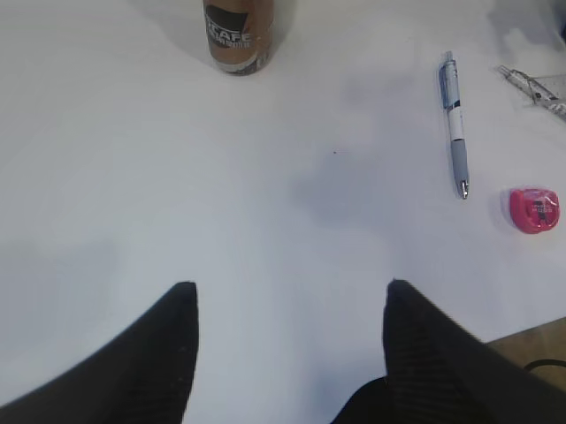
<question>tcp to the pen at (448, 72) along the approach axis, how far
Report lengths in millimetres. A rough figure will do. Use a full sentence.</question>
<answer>The gripper's remaining advance to be level with the pen at (448, 72) is 334mm.</answer>
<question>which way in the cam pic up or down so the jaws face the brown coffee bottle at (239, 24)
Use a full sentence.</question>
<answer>To aim directly at the brown coffee bottle at (239, 24), the end effector must shift, in its own camera frame, up.</answer>
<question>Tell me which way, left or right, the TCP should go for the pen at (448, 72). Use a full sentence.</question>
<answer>In the photo, the pen at (448, 72) is found to the right of the gripper.</answer>
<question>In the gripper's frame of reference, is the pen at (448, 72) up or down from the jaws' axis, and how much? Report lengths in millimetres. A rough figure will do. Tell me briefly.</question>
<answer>It's 34mm up in the gripper's frame.</answer>
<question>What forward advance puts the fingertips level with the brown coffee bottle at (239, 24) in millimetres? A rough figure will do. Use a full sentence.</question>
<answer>In the gripper's forward direction, the gap from the tips to the brown coffee bottle at (239, 24) measures 260mm.</answer>
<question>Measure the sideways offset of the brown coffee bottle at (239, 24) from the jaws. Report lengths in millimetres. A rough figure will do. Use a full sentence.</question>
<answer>Relative to the jaws, the side-to-side position of the brown coffee bottle at (239, 24) is 38mm to the left.</answer>
